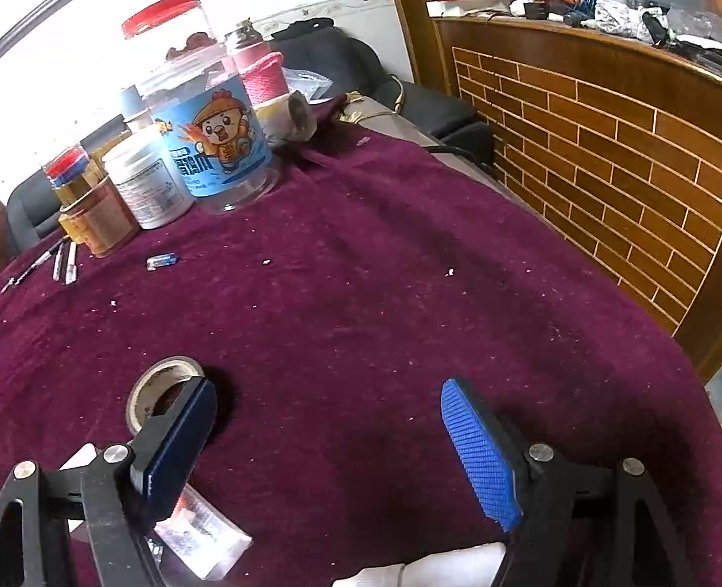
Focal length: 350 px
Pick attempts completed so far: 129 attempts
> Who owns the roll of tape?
Can't tell from the photo
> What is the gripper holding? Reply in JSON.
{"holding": null}
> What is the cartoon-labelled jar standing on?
A maroon cloth
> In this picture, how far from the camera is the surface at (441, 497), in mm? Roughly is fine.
approx. 128 millimetres
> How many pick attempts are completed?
So far, 129 attempts have been completed.
